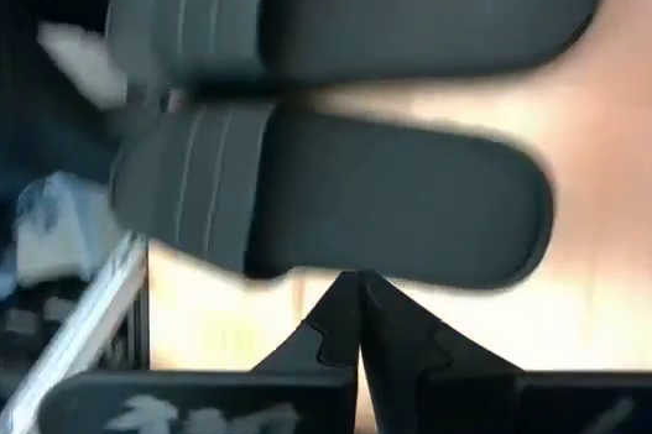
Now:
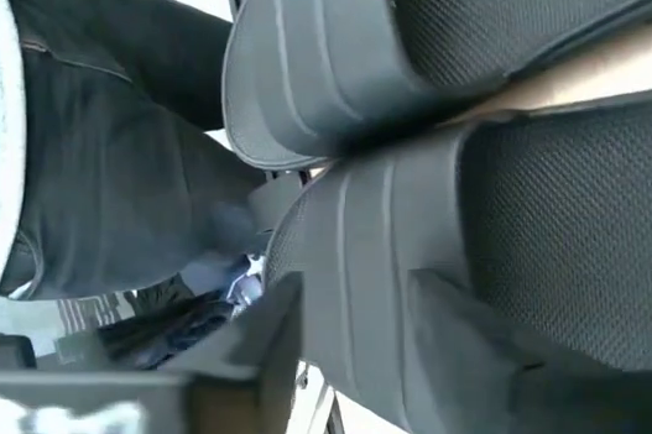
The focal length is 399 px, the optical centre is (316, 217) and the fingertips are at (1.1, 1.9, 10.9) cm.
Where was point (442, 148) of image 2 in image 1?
[260, 117]
